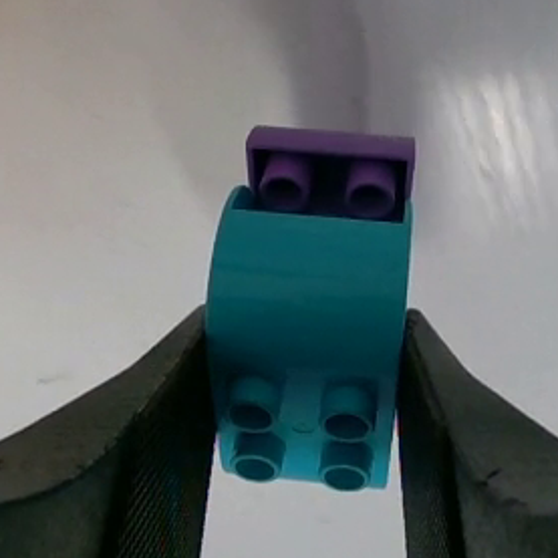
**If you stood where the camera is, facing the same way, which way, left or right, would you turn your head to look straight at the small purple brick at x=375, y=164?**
right

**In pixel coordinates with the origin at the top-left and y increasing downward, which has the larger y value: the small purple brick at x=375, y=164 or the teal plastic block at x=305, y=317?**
the teal plastic block

